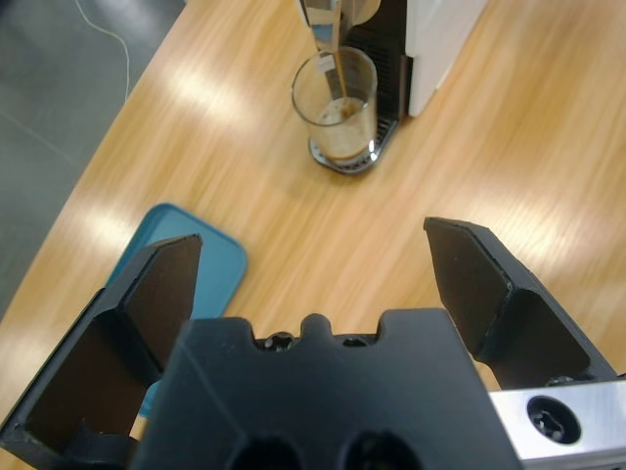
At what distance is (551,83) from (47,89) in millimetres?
2480

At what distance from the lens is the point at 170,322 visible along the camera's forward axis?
94 mm

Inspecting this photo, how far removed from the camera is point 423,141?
0.323m

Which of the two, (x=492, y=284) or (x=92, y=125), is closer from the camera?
(x=492, y=284)

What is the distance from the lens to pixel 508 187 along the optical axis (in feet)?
0.962

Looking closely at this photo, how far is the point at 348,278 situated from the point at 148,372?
24.7 cm

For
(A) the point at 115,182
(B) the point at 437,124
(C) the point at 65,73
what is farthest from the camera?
(C) the point at 65,73

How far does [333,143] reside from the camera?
0.877ft

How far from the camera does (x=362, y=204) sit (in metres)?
0.328

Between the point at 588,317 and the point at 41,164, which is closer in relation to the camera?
the point at 588,317

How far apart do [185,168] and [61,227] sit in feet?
0.730

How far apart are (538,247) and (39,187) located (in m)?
2.212

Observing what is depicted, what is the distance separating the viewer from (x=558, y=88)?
0.296 meters

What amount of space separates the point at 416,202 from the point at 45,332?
0.534 metres

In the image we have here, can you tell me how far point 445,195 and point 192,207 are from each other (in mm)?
311

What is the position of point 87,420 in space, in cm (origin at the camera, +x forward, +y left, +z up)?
(6.5, 5.3, -3.8)

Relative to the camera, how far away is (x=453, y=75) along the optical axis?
0.326m

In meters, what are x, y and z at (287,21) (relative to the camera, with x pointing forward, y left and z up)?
(0.394, 0.044, 0.318)

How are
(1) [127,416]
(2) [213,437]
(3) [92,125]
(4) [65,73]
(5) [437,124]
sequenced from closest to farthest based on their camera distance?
(2) [213,437], (1) [127,416], (5) [437,124], (3) [92,125], (4) [65,73]

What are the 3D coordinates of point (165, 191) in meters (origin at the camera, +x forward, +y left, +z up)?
(0.397, 0.210, 0.085)

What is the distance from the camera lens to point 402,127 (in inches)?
13.03

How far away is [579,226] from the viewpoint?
272mm

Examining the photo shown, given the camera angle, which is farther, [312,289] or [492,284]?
[312,289]
